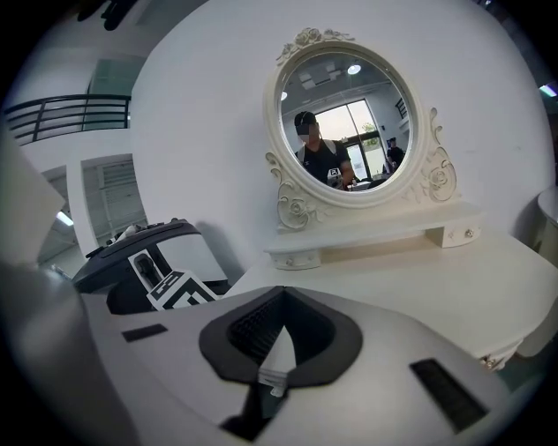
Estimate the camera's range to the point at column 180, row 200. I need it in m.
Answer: 0.843 m
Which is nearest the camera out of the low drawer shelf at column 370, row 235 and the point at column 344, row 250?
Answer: the low drawer shelf at column 370, row 235
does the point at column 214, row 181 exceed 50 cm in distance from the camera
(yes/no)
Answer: yes
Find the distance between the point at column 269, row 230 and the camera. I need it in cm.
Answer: 60.8 cm
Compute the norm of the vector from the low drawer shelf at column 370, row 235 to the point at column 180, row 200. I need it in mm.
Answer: 1108 mm
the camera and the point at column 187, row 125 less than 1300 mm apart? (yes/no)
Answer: yes
